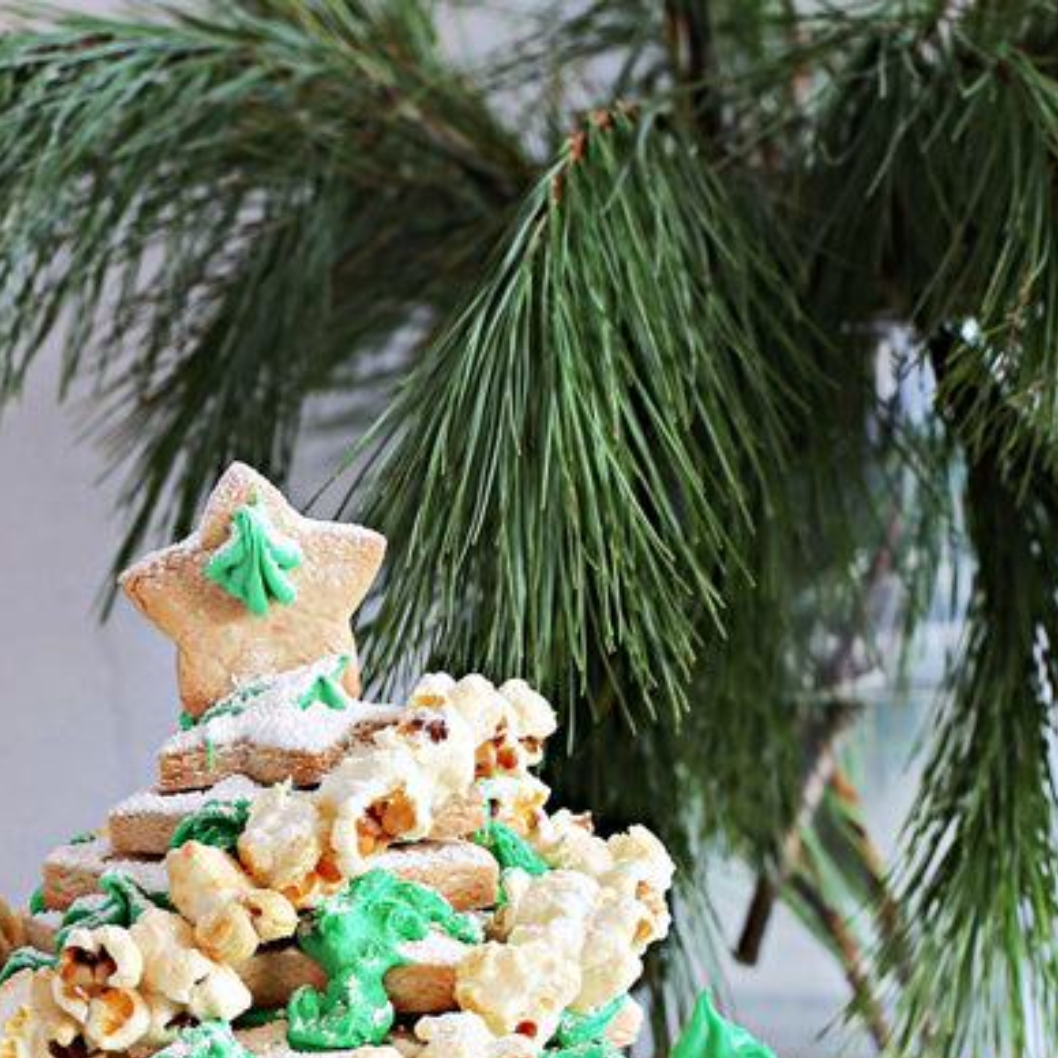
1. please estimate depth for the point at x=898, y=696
It's 110 centimetres away.
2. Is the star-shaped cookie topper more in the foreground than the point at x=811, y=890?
Yes
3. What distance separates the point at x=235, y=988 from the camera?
Roughly 73 centimetres from the viewpoint.
